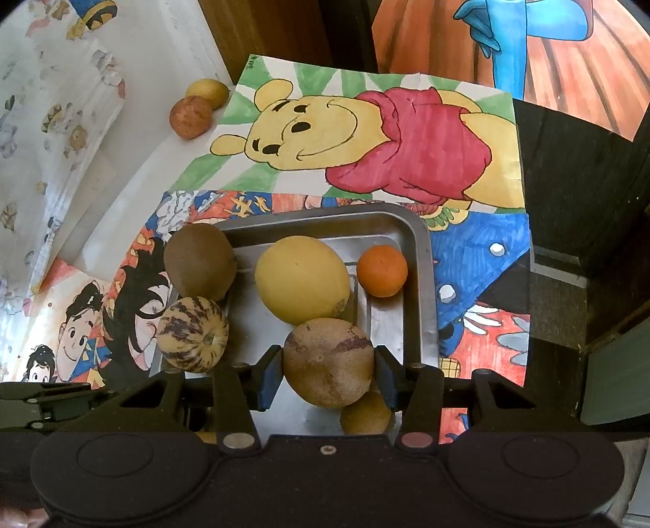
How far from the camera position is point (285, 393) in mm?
185

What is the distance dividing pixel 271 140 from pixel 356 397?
0.983ft

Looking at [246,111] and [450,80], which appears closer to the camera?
[450,80]

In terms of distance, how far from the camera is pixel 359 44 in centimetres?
46.5

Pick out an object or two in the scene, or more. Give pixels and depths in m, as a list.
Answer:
- brown mottled fruit (328, 362): 0.123 m

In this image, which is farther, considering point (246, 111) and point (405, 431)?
point (246, 111)

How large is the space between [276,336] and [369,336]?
0.063m

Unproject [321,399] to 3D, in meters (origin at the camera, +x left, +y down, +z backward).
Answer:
(0.003, 0.052, -0.125)

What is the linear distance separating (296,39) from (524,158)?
538mm

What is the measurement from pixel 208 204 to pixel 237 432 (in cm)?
26.8

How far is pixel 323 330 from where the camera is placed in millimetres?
131

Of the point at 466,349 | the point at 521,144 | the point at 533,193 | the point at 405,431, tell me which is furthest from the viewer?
the point at 533,193

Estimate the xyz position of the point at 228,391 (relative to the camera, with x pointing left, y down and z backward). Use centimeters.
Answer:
(2.8, 3.1, -7.7)

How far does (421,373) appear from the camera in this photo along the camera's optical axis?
0.296ft

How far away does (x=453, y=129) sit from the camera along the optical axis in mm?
276

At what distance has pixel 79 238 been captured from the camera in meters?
0.305

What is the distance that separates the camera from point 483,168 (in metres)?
0.247

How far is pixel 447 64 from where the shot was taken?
17.25 inches
